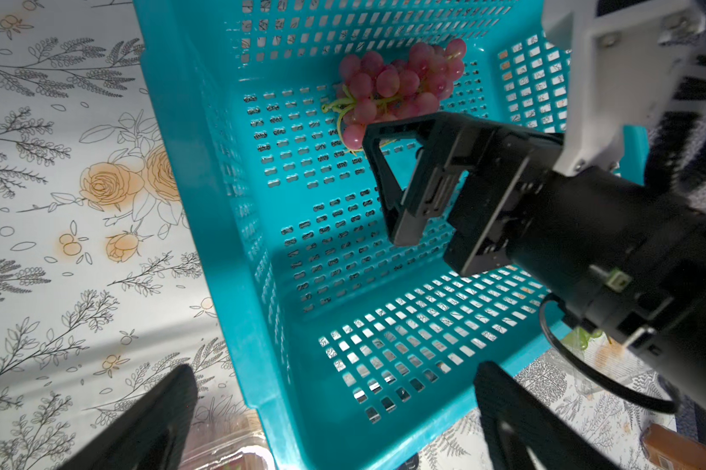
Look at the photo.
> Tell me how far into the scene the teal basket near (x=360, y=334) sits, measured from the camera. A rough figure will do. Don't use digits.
twenty-two centimetres
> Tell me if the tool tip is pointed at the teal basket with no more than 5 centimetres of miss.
no
